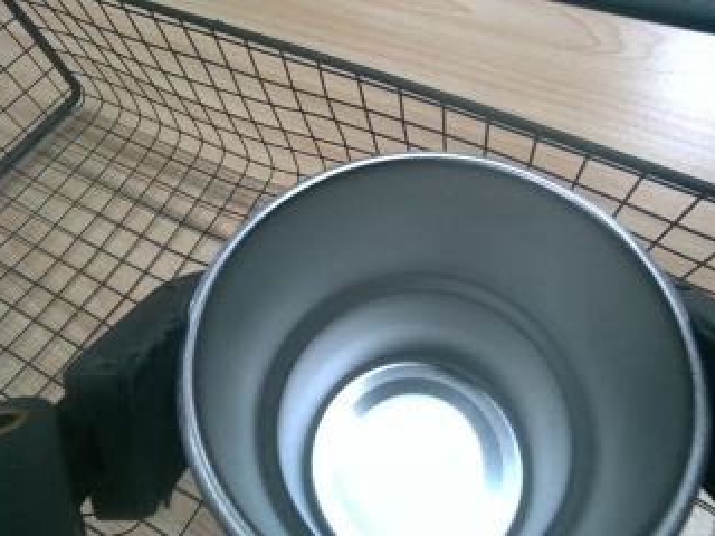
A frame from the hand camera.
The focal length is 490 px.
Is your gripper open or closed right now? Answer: My gripper is open, with its fingers spread to either side of a wide round object.
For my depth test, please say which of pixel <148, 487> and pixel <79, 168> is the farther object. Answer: Pixel <79, 168>
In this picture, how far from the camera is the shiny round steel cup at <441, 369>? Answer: 11.5 cm
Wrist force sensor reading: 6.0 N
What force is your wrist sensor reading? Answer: My wrist force sensor is reading 6.0 N.
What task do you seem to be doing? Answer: I seem to be picking up a metal cup from a wire basket or placing it there.
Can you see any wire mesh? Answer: Yes, there is dark wire mesh in view.
